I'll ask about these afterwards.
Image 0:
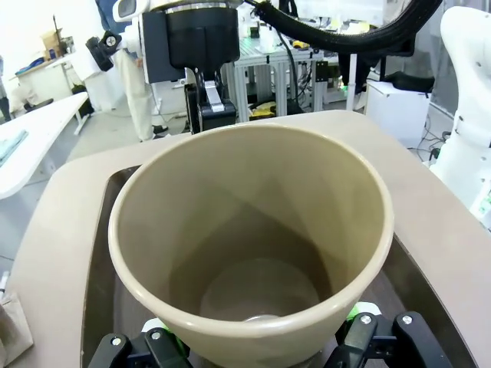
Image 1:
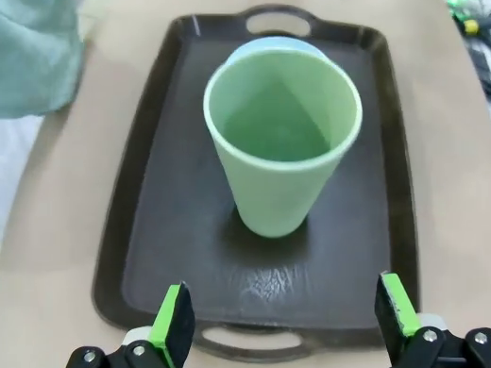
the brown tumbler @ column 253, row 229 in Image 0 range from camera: 15.2 centimetres
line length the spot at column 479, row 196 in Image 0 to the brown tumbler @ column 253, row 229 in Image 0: 52.7 centimetres
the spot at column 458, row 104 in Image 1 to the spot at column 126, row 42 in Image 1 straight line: 46.9 centimetres
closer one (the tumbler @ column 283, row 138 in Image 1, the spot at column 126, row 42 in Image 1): The tumbler @ column 283, row 138 in Image 1
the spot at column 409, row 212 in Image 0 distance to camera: 29.6 centimetres
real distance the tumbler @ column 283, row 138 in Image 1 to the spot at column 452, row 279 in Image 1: 22.1 centimetres
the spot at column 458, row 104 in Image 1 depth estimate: 38.7 centimetres
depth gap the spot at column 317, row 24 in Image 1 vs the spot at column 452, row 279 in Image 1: 12.4 centimetres
